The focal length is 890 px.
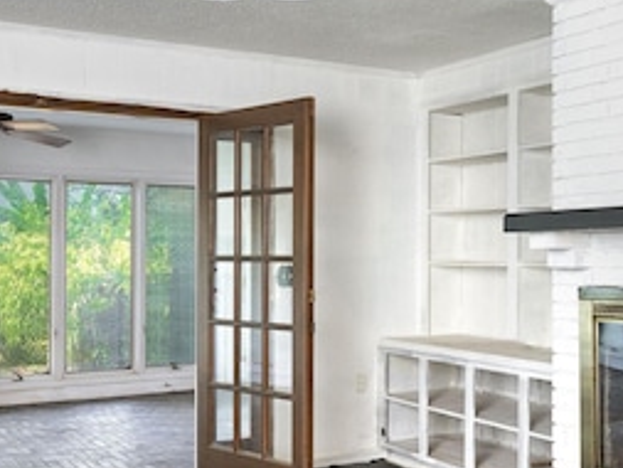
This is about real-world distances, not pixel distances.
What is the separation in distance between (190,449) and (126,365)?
114 inches

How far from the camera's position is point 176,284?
919cm

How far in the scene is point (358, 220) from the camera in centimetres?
570

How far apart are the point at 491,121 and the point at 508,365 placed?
1.85m

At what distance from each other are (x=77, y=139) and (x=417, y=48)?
4.46 m

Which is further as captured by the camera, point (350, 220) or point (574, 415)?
point (350, 220)

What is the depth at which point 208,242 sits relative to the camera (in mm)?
5185

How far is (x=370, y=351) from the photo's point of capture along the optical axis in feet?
18.7

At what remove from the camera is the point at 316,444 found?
18.0ft

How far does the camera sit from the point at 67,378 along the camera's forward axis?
27.8 ft

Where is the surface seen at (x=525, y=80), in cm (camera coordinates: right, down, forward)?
(122, -86, 511)

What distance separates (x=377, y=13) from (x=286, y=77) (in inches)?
45.4

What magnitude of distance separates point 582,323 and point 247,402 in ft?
6.40

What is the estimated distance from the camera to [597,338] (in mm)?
3835

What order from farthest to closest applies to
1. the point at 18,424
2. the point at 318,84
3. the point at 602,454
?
the point at 18,424 > the point at 318,84 > the point at 602,454

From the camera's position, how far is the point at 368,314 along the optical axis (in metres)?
5.70

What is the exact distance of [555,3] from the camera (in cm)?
416

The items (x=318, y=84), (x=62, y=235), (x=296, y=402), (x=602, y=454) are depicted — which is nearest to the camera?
(x=602, y=454)

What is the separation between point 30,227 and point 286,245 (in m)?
4.44

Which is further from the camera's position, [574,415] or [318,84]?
[318,84]

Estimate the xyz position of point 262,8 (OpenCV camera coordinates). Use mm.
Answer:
(-235, -1082, 4420)

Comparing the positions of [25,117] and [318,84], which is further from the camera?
[25,117]

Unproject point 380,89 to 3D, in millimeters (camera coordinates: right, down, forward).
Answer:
(448, -919, 5833)
